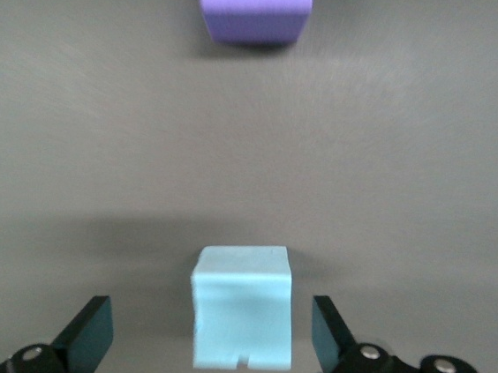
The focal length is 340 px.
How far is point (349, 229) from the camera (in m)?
0.261
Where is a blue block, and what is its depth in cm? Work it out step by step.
Pixel: (241, 317)
Edges: (193, 308), (290, 308)
Size in pixels = 290 − 193 = 97 px
Real size ≈ 5.7 cm
Distance = focal length × real size ÷ size in pixels = 340 × 5.7 ÷ 97 = 20.0 cm
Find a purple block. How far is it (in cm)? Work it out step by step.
Pixel: (254, 8)
Edges: (201, 10), (311, 10)
Size in pixels = 311 − 201 = 110 px
Real size ≈ 6.6 cm
Distance = focal length × real size ÷ size in pixels = 340 × 6.6 ÷ 110 = 20.4 cm
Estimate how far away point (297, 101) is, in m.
0.252
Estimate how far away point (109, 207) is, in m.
0.268
